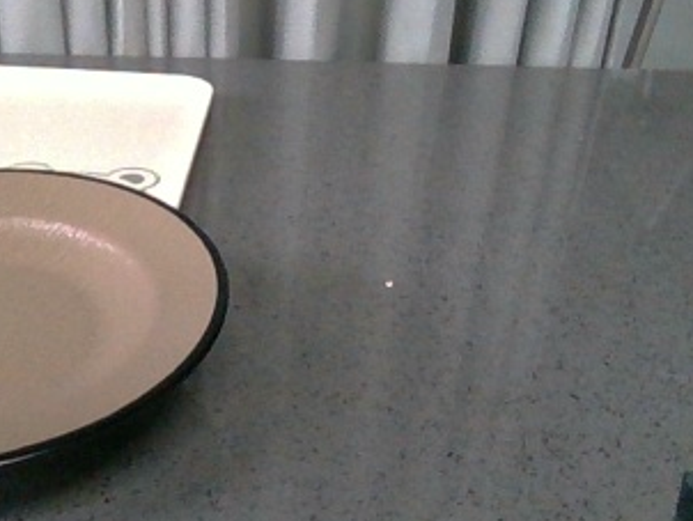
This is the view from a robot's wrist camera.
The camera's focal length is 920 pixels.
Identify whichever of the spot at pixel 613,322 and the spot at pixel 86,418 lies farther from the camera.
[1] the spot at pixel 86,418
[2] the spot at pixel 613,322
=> [2] the spot at pixel 613,322
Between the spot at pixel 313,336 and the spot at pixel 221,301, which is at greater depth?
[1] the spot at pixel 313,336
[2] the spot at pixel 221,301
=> [1] the spot at pixel 313,336
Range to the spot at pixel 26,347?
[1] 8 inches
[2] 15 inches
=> [2] 15 inches
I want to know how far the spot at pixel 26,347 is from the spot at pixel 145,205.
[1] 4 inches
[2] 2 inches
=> [1] 4 inches
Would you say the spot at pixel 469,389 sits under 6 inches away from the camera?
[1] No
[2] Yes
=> [1] No
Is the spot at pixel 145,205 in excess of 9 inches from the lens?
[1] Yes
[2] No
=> [1] Yes
